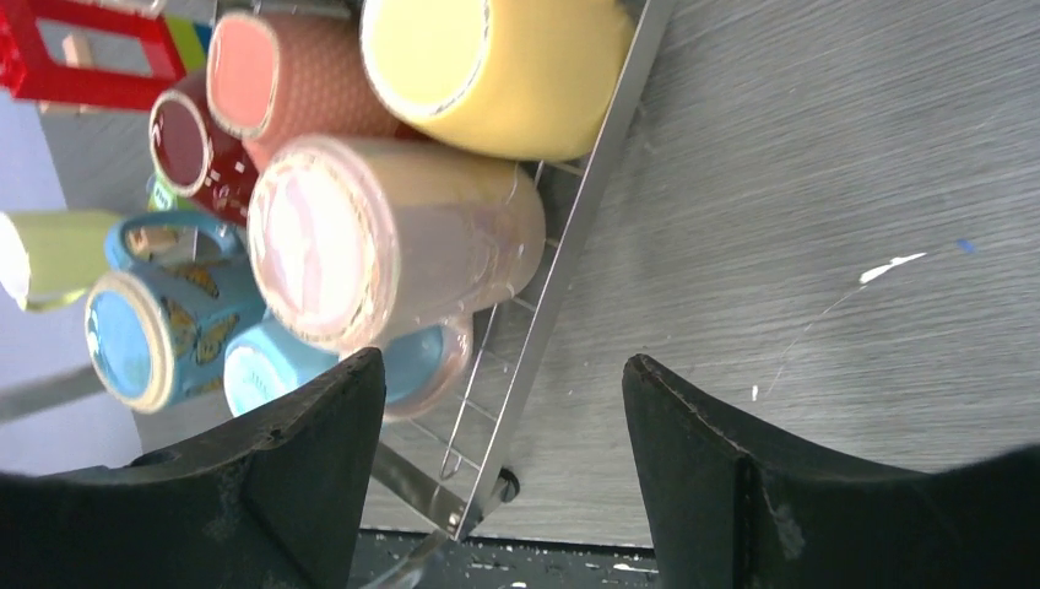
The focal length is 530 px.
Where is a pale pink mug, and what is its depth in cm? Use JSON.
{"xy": [393, 239], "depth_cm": 18.7}
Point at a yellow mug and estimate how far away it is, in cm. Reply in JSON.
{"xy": [503, 61], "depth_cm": 16.9}
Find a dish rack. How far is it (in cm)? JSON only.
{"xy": [589, 215], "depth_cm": 24.9}
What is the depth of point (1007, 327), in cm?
23.0
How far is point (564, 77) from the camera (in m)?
0.192
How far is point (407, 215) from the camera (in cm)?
19.3
